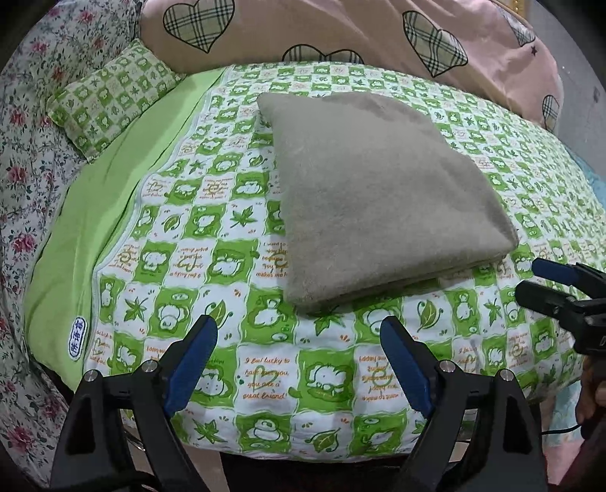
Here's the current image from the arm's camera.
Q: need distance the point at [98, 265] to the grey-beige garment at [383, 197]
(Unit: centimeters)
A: Around 29.1 centimetres.
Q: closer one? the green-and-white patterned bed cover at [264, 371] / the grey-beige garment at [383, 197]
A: The green-and-white patterned bed cover.
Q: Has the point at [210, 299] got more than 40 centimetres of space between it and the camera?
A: No.
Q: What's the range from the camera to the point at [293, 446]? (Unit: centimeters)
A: Around 12.3 centimetres.
